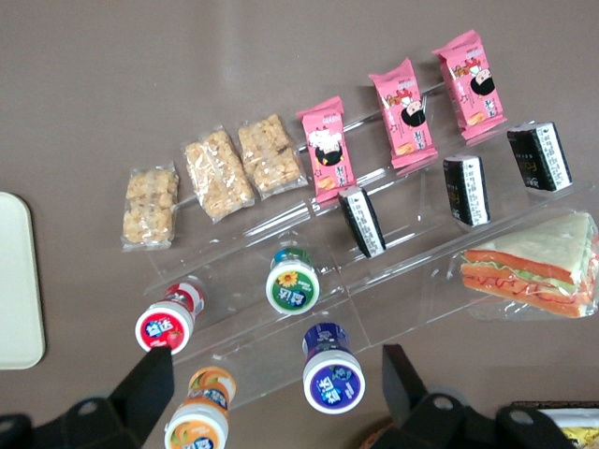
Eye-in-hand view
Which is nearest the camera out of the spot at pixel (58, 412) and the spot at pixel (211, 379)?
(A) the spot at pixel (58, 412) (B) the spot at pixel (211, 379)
B
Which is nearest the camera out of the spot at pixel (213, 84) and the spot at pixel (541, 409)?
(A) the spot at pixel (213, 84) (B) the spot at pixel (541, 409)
A
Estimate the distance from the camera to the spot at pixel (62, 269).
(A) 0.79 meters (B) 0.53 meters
B
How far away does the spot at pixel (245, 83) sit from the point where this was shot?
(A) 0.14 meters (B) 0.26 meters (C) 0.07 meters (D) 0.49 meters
D
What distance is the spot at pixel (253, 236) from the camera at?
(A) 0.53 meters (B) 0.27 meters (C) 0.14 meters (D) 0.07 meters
A
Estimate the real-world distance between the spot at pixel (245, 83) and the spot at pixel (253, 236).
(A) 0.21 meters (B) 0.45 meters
A
